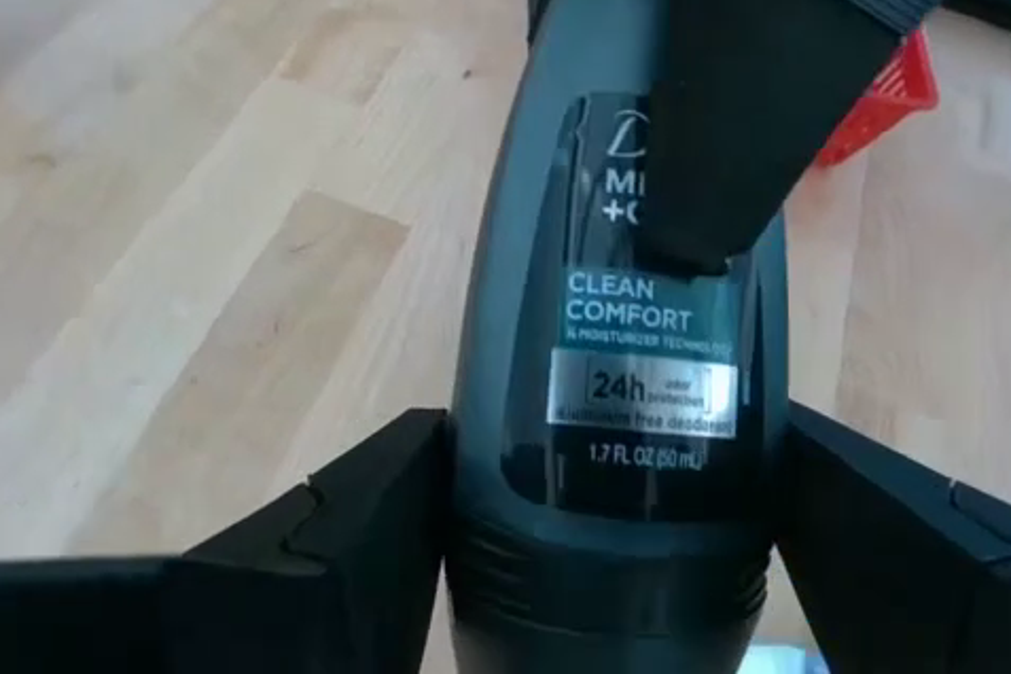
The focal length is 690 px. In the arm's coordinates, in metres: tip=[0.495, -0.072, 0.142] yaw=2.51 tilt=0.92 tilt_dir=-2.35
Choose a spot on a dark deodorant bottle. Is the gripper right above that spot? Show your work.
Dark deodorant bottle: at (645, 367)
Spot straight below the gripper: (603, 419)
Offset right in the image: about -0.002 m
Offset up in the image: about -0.005 m (as if seen from straight overhead; perspective puts the point's pixel above the landing spot)
Image right, in the arm's axes = (cos(yaw), sin(yaw)) = (cos(2.51), sin(2.51)) = (-0.807, 0.590)
Image up, in the arm's axes = (-sin(yaw), cos(yaw)) = (-0.590, -0.807)
Move = offset right * image right + offset up * image up = -0.002 * (-0.807, 0.590) + (-0.005) * (-0.590, -0.807) = (0.005, 0.003) m
Target = tip + move = (0.495, -0.072) + (0.005, 0.003) = (0.500, -0.069) m
Length of the move = sqrt(0.005^2 + 0.003^2) = 0.006 m
Lined up (within 0.02 m)? 0.006 < 0.02, so yes
